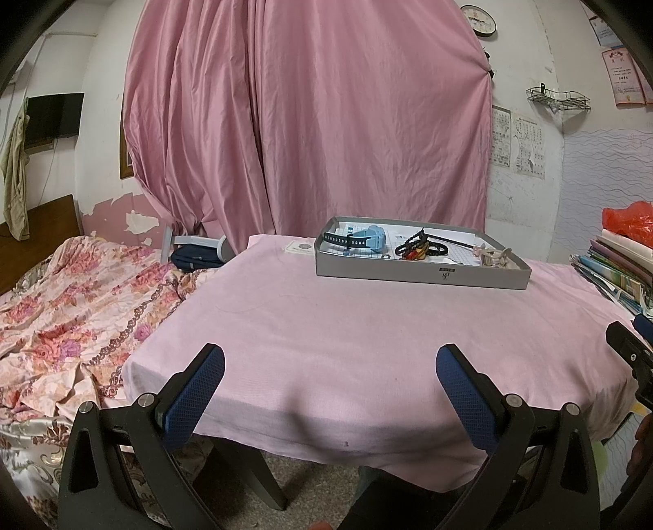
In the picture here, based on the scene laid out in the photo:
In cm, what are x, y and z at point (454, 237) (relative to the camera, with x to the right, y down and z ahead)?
(28.1, -8.3, 50.4)

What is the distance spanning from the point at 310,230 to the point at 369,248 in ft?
2.180

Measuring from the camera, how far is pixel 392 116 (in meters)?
0.766

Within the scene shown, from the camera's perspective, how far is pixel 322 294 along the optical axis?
298mm

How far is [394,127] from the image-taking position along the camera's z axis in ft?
2.572

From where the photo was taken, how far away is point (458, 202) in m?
0.873

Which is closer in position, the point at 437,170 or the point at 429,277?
the point at 429,277

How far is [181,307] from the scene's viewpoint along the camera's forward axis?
25.8 centimetres

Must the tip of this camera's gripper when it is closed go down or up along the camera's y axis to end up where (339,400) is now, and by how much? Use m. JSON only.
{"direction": "down", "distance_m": 0.054}

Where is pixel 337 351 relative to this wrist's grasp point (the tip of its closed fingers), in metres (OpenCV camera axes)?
(0.009, 0.031, 0.079)

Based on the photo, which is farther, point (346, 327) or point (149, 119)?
point (149, 119)

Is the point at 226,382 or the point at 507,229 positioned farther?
the point at 507,229

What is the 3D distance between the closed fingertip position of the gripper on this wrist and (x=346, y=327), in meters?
0.113

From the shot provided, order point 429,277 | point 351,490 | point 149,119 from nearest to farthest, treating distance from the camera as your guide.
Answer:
point 429,277 < point 351,490 < point 149,119

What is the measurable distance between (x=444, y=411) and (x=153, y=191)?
1364 mm

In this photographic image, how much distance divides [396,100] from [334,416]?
97.0 centimetres

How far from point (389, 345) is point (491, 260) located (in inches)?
10.69

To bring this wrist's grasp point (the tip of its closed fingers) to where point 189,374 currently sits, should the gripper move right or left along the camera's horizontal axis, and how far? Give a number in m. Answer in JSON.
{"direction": "left", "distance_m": 0.052}

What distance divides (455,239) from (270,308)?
432mm

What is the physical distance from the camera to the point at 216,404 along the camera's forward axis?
0.525 ft

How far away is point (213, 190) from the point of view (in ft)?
2.596

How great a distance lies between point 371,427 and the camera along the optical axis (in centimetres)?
14.5

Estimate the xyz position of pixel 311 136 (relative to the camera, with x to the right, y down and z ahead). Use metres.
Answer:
(-0.065, -0.548, 0.887)

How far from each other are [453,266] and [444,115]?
77.4 cm

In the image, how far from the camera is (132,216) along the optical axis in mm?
1256

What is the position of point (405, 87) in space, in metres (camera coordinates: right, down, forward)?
(0.289, -0.692, 0.702)

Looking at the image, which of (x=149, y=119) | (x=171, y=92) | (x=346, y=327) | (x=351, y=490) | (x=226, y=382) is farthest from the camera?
(x=149, y=119)
